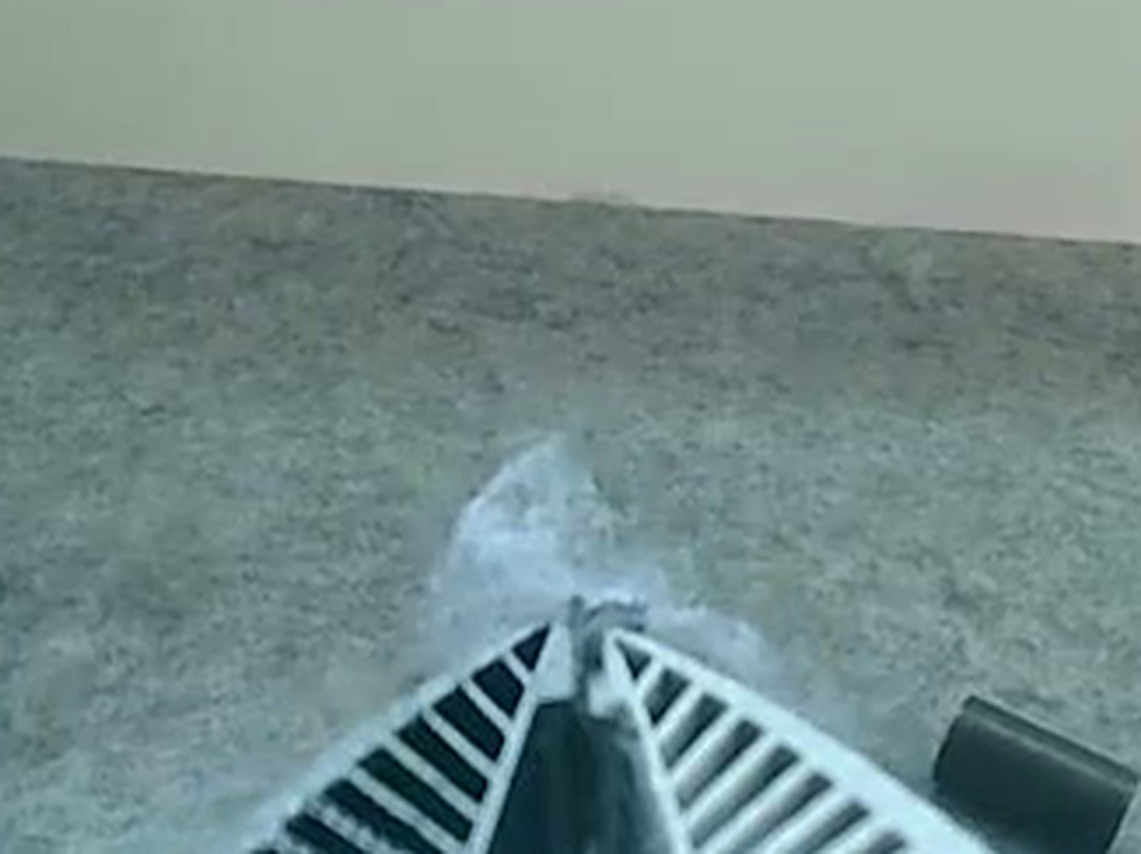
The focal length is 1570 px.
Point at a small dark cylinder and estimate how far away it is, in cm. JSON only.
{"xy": [1009, 768], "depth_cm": 29.0}
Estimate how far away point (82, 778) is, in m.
0.28
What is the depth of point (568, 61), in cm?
46.1
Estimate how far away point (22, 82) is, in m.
0.45
